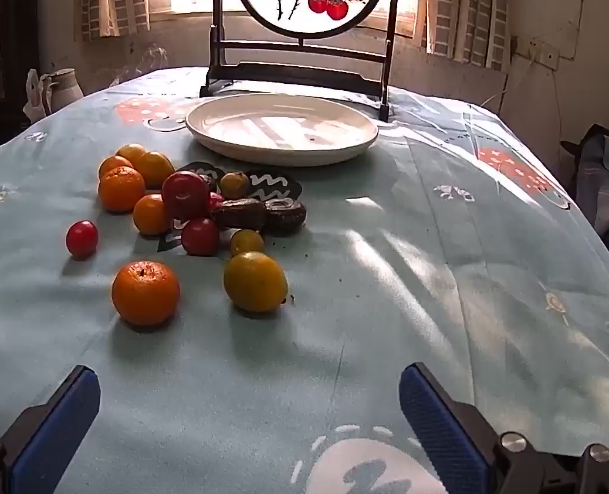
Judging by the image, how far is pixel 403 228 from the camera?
324 millimetres

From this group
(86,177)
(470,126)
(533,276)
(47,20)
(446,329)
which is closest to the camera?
(446,329)

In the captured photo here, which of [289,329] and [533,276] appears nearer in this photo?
[289,329]

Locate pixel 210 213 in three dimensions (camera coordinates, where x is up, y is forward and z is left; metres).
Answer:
(0.027, 0.274, 0.072)

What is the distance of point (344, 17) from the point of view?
57.2 cm

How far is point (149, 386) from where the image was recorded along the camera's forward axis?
173 mm

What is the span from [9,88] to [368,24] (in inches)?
61.69

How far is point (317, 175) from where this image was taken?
0.396 meters

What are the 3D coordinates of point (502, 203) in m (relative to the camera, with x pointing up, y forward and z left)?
(0.053, 0.384, -0.239)

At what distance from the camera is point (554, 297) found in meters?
0.264

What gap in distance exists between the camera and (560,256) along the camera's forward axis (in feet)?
1.048

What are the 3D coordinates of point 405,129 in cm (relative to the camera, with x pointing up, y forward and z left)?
(19.4, 56.2, -17.1)

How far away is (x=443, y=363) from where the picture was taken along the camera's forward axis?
0.207 metres

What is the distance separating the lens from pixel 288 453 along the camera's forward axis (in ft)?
0.492

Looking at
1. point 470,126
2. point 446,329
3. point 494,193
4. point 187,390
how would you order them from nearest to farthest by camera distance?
1. point 187,390
2. point 446,329
3. point 494,193
4. point 470,126

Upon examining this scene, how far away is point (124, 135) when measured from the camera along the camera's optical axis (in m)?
0.457

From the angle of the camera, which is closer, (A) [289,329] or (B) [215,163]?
(A) [289,329]

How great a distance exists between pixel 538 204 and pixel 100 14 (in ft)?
4.529

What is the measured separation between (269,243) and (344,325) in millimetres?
102

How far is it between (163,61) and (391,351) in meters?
1.348

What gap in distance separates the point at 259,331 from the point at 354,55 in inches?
23.68

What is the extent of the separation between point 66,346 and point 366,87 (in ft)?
2.198

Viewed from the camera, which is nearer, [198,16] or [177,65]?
[198,16]
